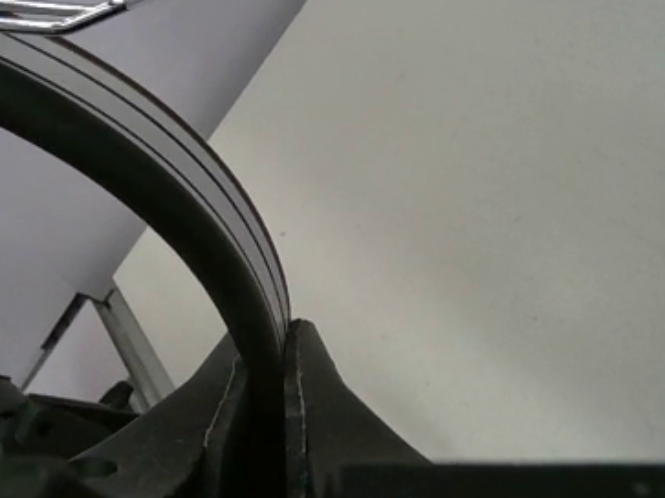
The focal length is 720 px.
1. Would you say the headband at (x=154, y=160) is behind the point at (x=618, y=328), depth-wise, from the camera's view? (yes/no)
no
